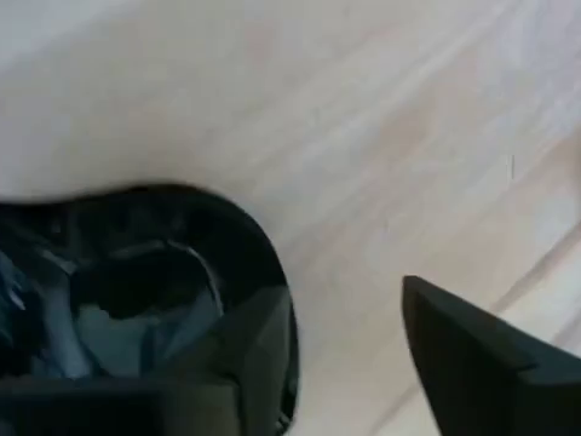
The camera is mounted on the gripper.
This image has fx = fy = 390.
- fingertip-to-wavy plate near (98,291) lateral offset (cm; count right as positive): -7.0
